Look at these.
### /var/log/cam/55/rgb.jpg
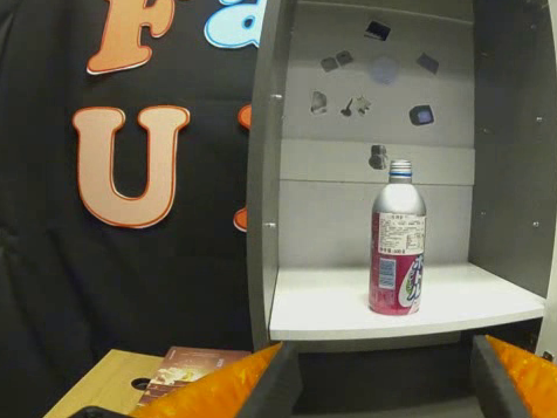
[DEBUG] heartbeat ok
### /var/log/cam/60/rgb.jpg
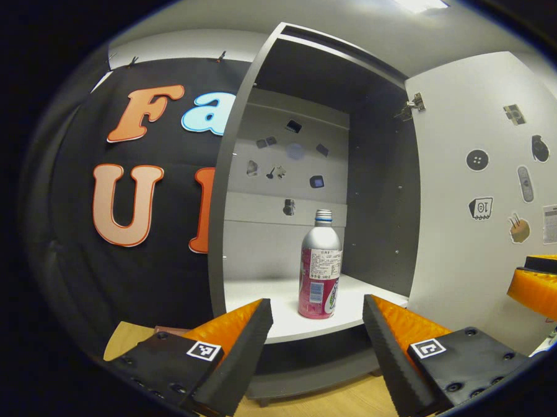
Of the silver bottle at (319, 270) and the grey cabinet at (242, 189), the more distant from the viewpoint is the grey cabinet.
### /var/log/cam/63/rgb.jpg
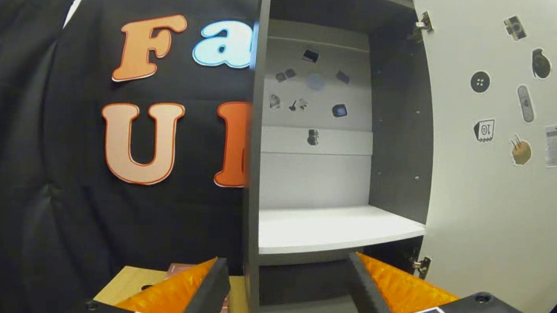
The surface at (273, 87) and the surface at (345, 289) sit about 24.6 inches from each other.
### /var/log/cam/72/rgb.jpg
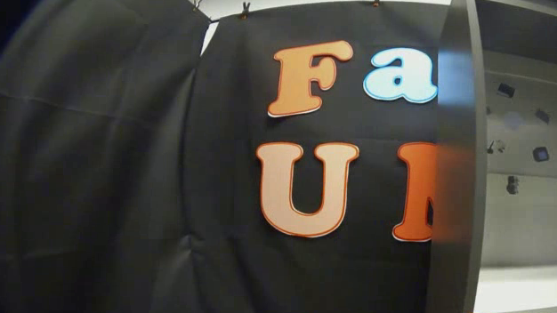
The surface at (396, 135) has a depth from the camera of 30.0 inches.
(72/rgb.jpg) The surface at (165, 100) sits 37.0 inches from the camera.
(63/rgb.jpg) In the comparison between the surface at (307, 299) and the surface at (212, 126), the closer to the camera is the surface at (307, 299).
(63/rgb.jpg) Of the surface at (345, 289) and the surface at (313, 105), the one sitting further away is the surface at (313, 105).
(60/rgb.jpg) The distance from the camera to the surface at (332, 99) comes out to 20.7 inches.
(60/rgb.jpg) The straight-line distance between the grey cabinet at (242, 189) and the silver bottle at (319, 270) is 12.1 inches.
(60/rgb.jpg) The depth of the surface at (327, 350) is 14.3 inches.
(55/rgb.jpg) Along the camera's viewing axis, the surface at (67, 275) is 34.5 inches out.
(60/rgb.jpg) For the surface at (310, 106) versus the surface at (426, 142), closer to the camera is the surface at (426, 142).
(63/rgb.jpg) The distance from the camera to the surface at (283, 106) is 26.1 inches.
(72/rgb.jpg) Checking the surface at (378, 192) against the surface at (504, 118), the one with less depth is the surface at (504, 118).
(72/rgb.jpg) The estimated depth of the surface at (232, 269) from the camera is 34.4 inches.
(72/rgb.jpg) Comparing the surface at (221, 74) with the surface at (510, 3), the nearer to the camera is the surface at (510, 3).
